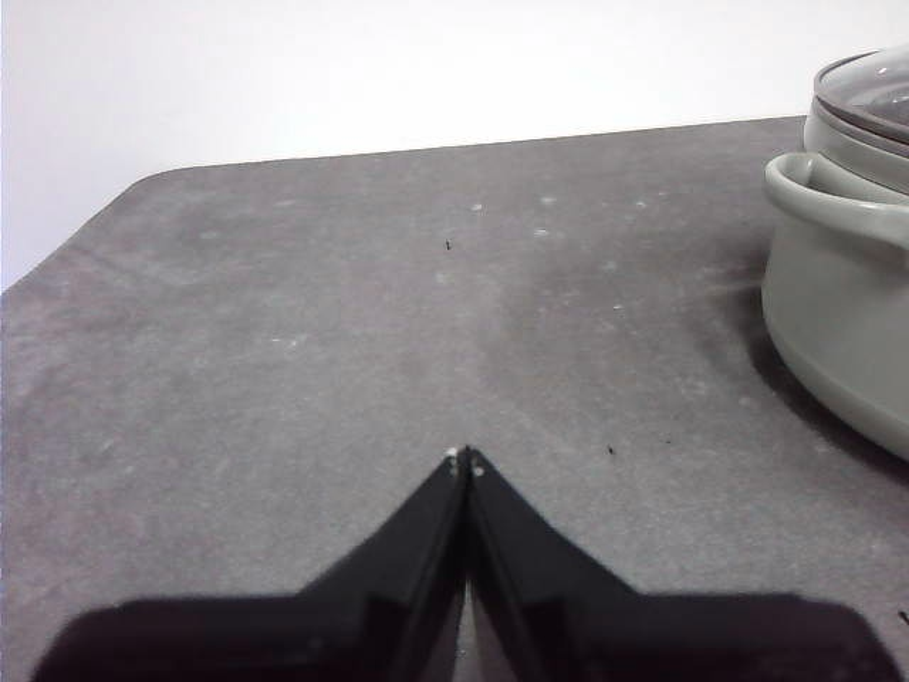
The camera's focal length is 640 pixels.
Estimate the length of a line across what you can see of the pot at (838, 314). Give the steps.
Real size: about 17.5 cm
Edge pixels: (835, 63), (835, 414)
Apparent size = 414 - 63 = 351 px
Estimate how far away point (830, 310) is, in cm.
27.4
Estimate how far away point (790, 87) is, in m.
0.755
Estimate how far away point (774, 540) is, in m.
0.257
